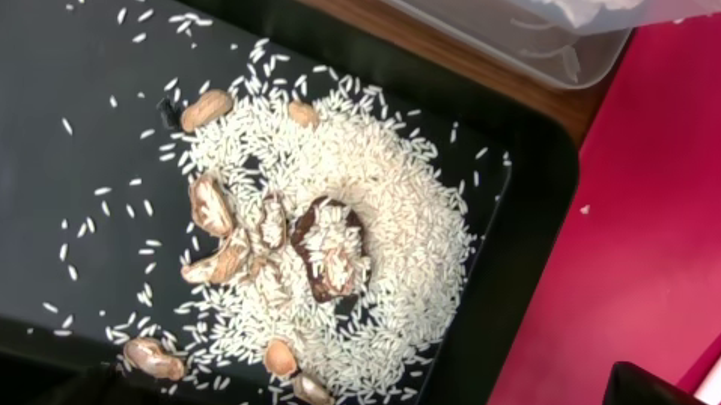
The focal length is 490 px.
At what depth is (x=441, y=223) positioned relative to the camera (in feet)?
0.76

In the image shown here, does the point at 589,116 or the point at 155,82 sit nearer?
the point at 155,82

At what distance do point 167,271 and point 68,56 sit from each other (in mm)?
95

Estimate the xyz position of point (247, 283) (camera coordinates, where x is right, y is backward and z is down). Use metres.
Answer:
(-0.050, -0.218, 0.036)

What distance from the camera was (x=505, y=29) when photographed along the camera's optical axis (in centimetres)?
22.5

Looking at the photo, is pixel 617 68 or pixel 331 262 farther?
pixel 617 68

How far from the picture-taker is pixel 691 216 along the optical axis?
260 millimetres

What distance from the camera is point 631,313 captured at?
261 millimetres

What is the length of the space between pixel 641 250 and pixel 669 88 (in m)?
0.09

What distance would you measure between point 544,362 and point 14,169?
26.4cm

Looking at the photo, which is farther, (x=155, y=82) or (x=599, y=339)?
(x=599, y=339)

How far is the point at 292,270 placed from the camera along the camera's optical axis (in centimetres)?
21.9

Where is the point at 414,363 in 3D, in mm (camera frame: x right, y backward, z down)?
(27, -241, 80)

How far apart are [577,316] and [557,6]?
0.510 feet

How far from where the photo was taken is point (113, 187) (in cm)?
20.5

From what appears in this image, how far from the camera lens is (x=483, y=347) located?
0.22 metres

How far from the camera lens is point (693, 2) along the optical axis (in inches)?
6.02
